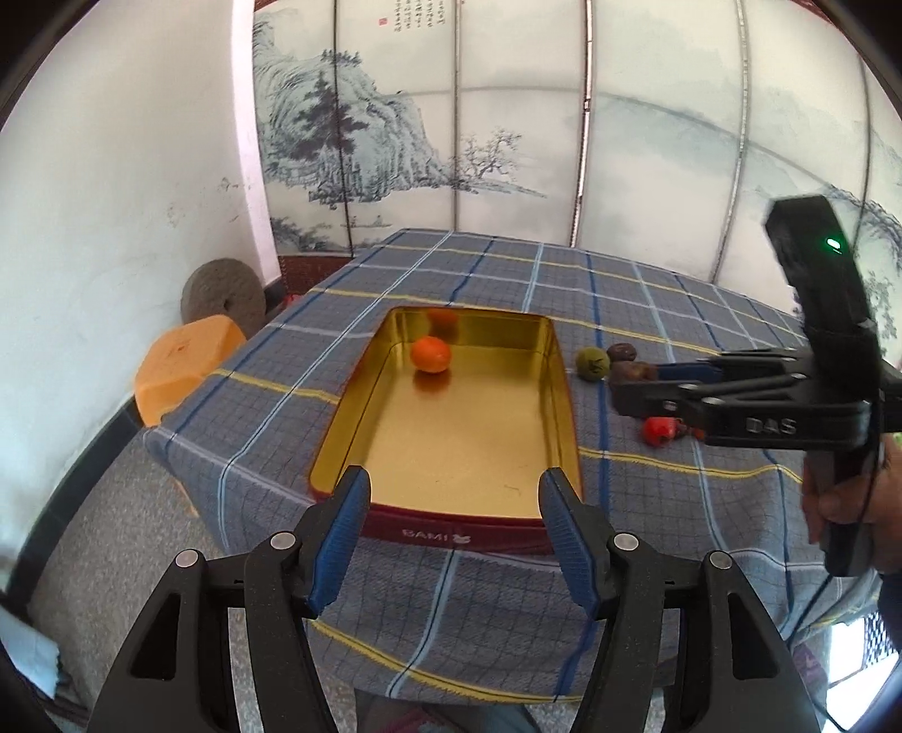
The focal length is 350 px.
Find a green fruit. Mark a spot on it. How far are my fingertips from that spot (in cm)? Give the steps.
Where the fingertips would meet: pixel (451, 472), depth ≈ 13.1 cm
Green fruit: pixel (591, 363), depth ≈ 33.7 cm
Ahead = object depth - fingertip depth = 33.7 - 13.1 = 20.6 cm
Right of the fingertips ≈ 14.3 cm
Down from the fingertips ≈ -5.4 cm
Straight-line distance = √(ahead² + right² + down²) = √(20.6² + 14.3² + (-5.4)²) = 25.7 cm
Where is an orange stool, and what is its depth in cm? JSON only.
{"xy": [181, 361], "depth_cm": 65.1}
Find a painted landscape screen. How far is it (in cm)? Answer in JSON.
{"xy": [451, 124], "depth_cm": 100.0}
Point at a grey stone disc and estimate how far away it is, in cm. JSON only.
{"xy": [222, 292], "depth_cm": 130.2}
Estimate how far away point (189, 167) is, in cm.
96.8
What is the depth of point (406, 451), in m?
0.28
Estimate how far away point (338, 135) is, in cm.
110.3
